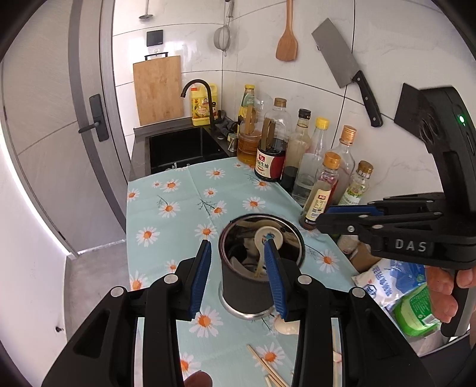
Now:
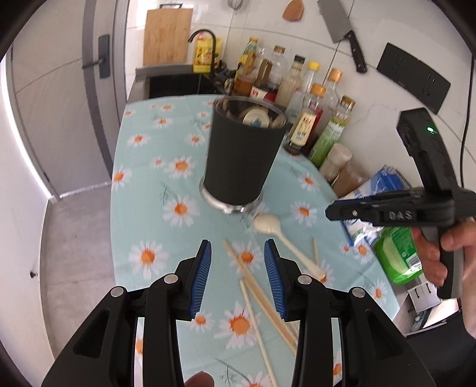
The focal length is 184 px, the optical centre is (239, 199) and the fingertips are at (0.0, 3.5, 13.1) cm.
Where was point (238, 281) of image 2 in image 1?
[263, 377]
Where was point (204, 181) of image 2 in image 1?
[222, 288]
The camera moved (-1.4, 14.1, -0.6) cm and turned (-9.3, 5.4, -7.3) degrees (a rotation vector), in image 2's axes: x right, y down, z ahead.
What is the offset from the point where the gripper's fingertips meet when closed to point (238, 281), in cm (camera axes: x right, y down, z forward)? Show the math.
Same point in image 1: (263, 377)
Lens distortion: too large to triangulate
Estimated depth ~ 24.3 cm
Right of the camera ~ -0.2 cm
Down from the camera ~ 11.7 cm
From the fingertips = (right, down, depth) - fingertips = (-0.2, 11.7, 24.3) - (0.0, 3.5, 13.1) = (-0.2, 8.2, 11.2) cm
Is that point where the fingertips would close? no
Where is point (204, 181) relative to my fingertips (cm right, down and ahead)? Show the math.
Same point in image 1: (222, 288)
Lens distortion: too large to triangulate
Estimated depth ~ 31.7 cm
Right of the camera = (x - centre x) * depth / focal length = (204 - 239) * 31.7 / 184 = -6.0 cm
Down from the camera = (y - centre y) * depth / focal length = (181 - 199) * 31.7 / 184 = -3.1 cm
From the fingertips = (right, down, depth) - fingertips = (-6.0, -3.1, 31.7) - (0.0, 3.5, 13.1) = (-6.0, -6.6, 18.6) cm
Is that point where the fingertips would close? no
